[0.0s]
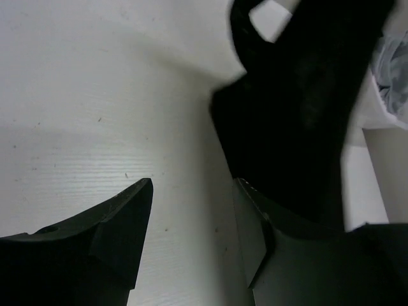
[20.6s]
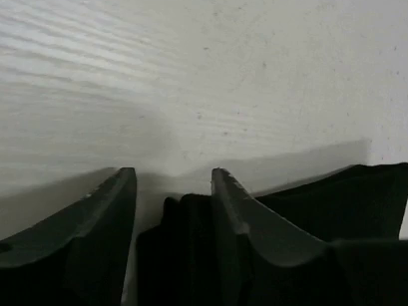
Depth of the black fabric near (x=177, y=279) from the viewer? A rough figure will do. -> About 7 in
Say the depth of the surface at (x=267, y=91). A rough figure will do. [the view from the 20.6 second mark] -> About 8 in
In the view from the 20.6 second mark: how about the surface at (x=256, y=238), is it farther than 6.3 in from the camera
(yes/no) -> No
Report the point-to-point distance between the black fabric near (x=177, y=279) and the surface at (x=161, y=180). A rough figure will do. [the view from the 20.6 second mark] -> About 2 in
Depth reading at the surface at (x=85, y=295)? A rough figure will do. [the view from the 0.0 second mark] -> About 3 in
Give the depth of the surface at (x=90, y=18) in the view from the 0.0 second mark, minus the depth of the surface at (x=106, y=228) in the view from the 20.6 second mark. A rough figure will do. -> 7 in
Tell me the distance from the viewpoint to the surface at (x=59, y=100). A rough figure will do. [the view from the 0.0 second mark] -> About 9 in
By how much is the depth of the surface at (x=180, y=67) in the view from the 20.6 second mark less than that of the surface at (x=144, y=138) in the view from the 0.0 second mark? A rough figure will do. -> 5 in
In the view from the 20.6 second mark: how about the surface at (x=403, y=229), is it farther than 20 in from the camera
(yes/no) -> No
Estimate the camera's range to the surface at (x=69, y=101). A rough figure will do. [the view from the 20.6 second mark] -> About 5 in
